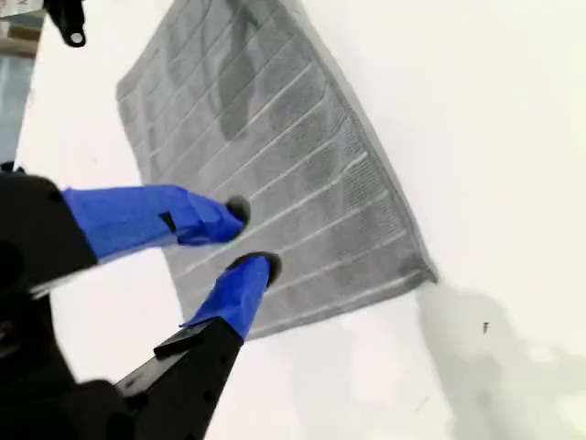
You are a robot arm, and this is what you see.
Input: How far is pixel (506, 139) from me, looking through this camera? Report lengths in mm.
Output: 195mm
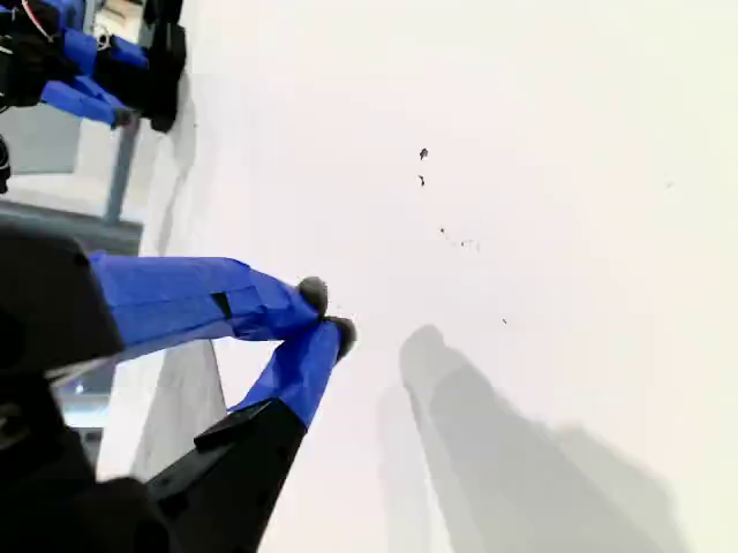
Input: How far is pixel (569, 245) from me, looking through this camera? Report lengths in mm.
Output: 109mm
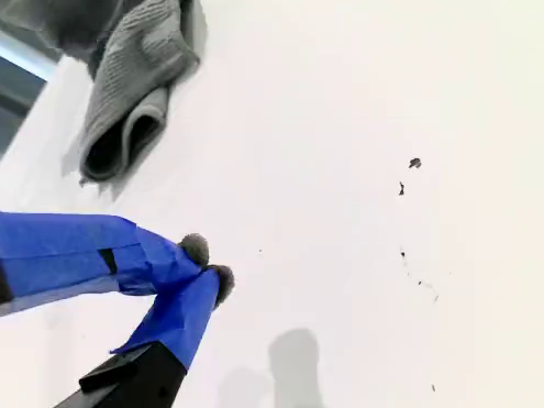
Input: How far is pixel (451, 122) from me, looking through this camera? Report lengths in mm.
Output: 142mm
